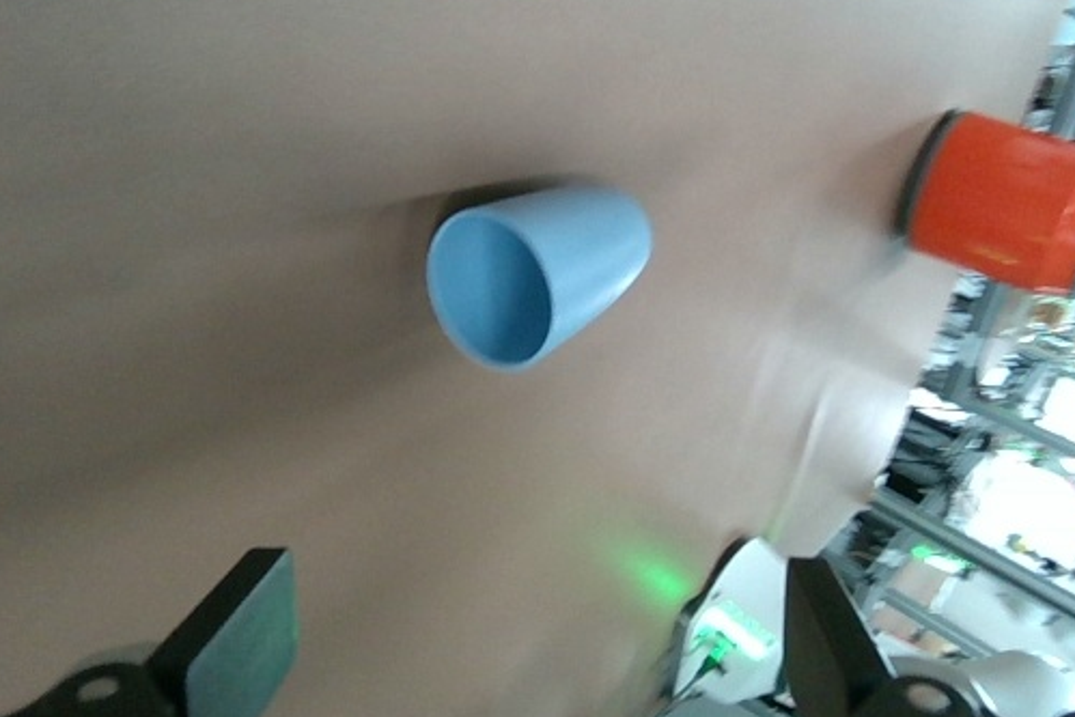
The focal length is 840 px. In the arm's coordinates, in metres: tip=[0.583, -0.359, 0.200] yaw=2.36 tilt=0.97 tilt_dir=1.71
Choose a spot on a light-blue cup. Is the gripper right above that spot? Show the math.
Light-blue cup: pixel (574, 261)
Spot straight below the gripper: (78, 248)
Offset right in the image ~ 0.172 m
Offset up in the image ~ -0.067 m
Image right, in the arm's axes = (cos(yaw), sin(yaw)) = (cos(2.36), sin(2.36)) = (-0.710, 0.704)
Image up, in the arm's axes = (-sin(yaw), cos(yaw)) = (-0.704, -0.710)
Move = offset right * image right + offset up * image up = 0.172 * (-0.710, 0.704) + (-0.067) * (-0.704, -0.710) = (-0.075, 0.169) m
Goal = tip + move = (0.583, -0.359) + (-0.075, 0.169) = (0.508, -0.190) m
Distance to move = sqrt((-0.075)**2 + 0.169**2) = 0.185 m
Lined up (within 0.02 m)? 0.185 >= 0.02, so no
